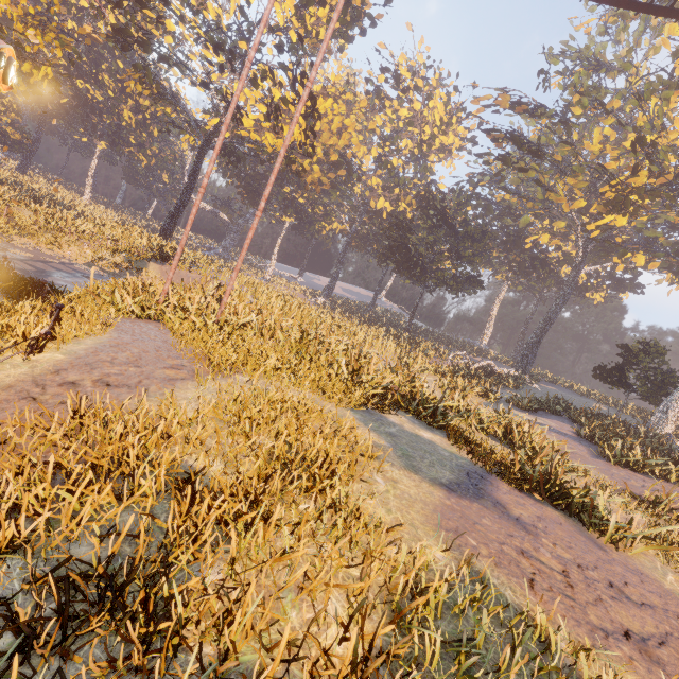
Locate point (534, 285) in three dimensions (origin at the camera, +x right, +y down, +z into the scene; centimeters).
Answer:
(2665, -733, 4647)

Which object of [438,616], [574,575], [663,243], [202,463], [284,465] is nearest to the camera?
[438,616]

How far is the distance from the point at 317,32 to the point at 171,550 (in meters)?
39.3

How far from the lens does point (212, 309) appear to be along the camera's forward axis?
11.5 m

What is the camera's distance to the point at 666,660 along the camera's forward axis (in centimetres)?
416

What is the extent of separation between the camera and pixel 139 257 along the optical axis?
70.0 ft

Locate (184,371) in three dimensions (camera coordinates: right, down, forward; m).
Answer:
(-3.29, 0.69, 7.20)

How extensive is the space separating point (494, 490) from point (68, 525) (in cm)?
729

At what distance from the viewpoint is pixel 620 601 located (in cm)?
504

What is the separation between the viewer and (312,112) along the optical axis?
27406 mm

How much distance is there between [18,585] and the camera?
2629mm

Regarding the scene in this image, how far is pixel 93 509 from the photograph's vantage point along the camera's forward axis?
11.1ft

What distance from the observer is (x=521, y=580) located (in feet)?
14.7

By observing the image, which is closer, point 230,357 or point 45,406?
point 45,406

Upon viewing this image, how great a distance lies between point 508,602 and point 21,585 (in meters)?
4.72

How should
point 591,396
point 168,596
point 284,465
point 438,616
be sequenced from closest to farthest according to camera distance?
point 168,596 → point 438,616 → point 284,465 → point 591,396

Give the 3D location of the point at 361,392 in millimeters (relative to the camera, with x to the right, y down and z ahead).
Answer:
(568, 1372, 8867)

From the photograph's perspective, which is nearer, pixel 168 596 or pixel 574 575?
pixel 168 596

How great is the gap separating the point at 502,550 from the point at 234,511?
400 centimetres

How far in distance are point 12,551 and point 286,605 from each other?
88.4 inches

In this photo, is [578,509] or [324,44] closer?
[578,509]

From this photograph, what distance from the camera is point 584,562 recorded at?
226 inches

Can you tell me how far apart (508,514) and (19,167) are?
67024mm
